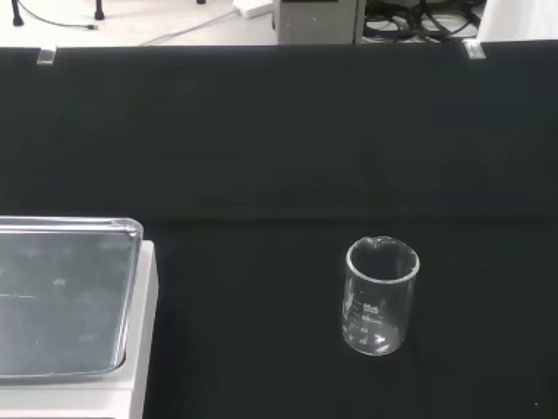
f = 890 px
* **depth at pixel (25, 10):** 278.1 centimeters.
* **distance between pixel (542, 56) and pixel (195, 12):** 187.1 centimeters.
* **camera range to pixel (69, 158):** 88.1 centimeters.
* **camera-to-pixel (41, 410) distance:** 55.8 centimeters.
